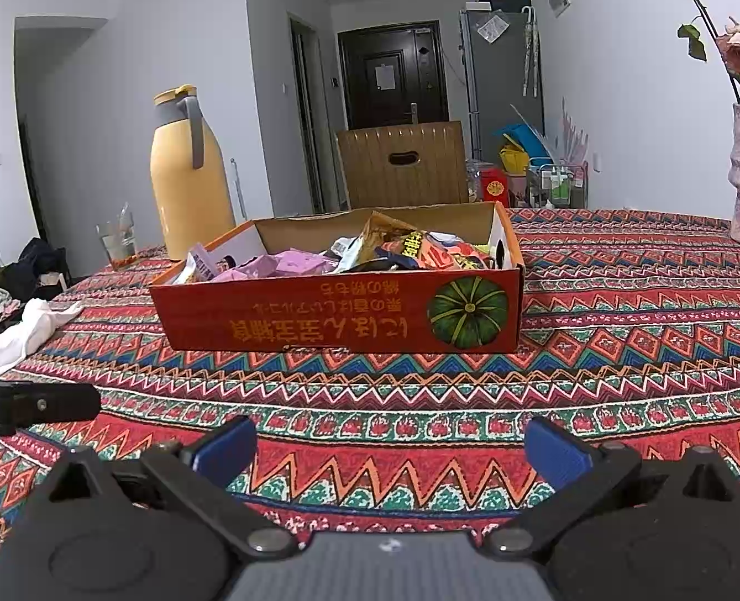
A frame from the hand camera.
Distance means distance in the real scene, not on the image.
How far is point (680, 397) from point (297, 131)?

3559 mm

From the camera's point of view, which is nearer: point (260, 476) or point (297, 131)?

Pretty sure it's point (260, 476).

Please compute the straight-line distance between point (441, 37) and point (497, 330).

The distance is about 4786 mm.

